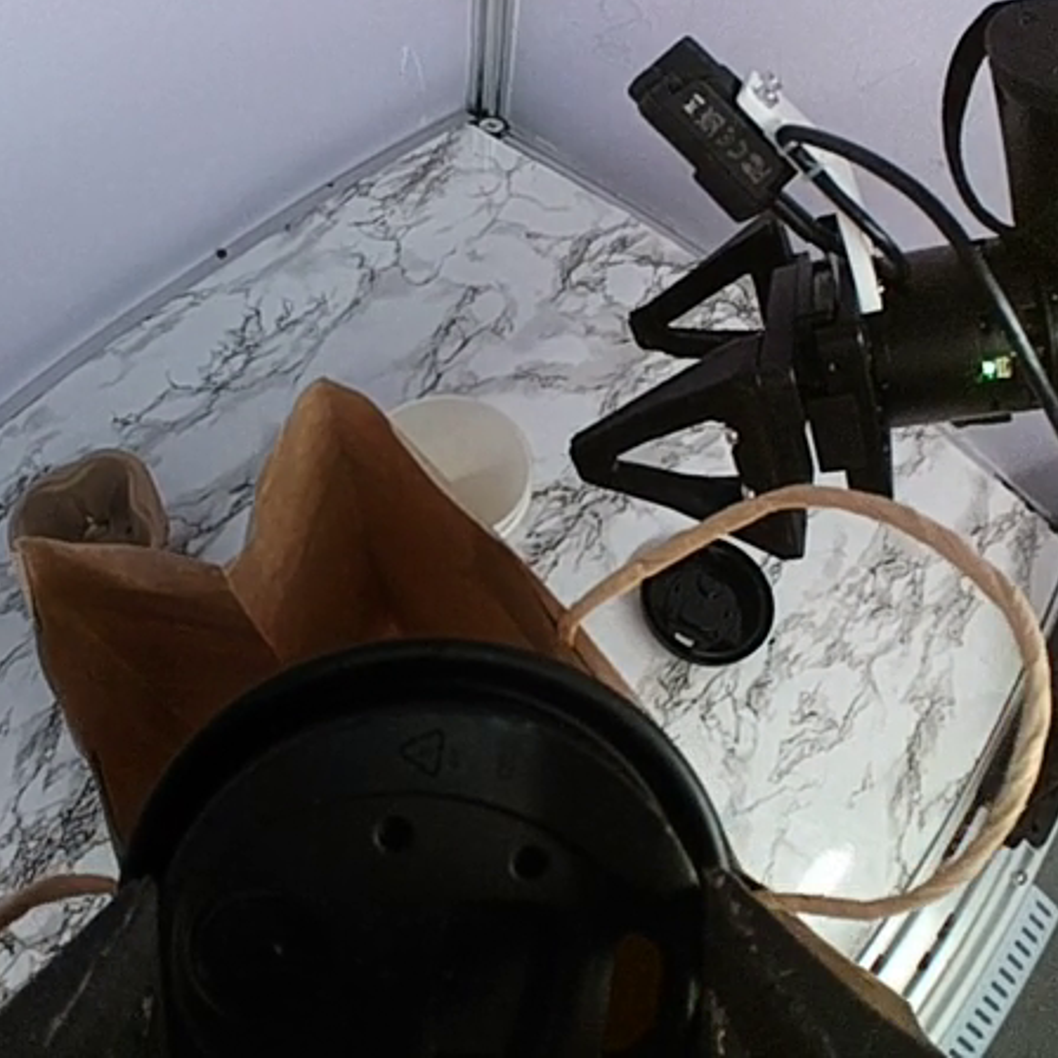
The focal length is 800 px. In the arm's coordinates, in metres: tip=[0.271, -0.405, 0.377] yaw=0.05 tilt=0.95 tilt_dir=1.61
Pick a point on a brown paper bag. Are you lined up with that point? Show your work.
Brown paper bag: at (362, 556)
Spot straight below the gripper: (428, 921)
Gap right in the image ~ -0.016 m
Gap up in the image ~ 0.098 m
Image right, in the arm's axes = (cos(yaw), sin(yaw)) = (cos(0.05), sin(0.05)) = (0.999, 0.050)
Image up, in the arm's axes = (-sin(yaw), cos(yaw)) = (-0.050, 0.999)
Move = gap right * image right + gap up * image up = -0.016 * (0.999, 0.050) + 0.098 * (-0.050, 0.999) = (-0.021, 0.097) m
Target = tip + move = (0.271, -0.405) + (-0.021, 0.097) = (0.250, -0.308) m
Distance to move = sqrt((-0.021)**2 + 0.097**2) = 0.099 m
Lined up (within 0.02 m)? 0.099 >= 0.02, so no
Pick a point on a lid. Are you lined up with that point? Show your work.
Lid: at (707, 608)
Spot straight below the gripper: (428, 921)
Gap right in the image ~ 0.183 m
Gap up in the image ~ 0.185 m
Image right, in the arm's axes = (cos(yaw), sin(yaw)) = (cos(0.05), sin(0.05)) = (0.999, 0.050)
Image up, in the arm's axes = (-sin(yaw), cos(yaw)) = (-0.050, 0.999)
Move = gap right * image right + gap up * image up = 0.183 * (0.999, 0.050) + 0.185 * (-0.050, 0.999) = (0.174, 0.194) m
Target = tip + move = (0.271, -0.405) + (0.174, 0.194) = (0.445, -0.211) m
Distance to move = sqrt(0.174**2 + 0.194**2) = 0.261 m
Lined up (within 0.02 m)? 0.261 >= 0.02, so no
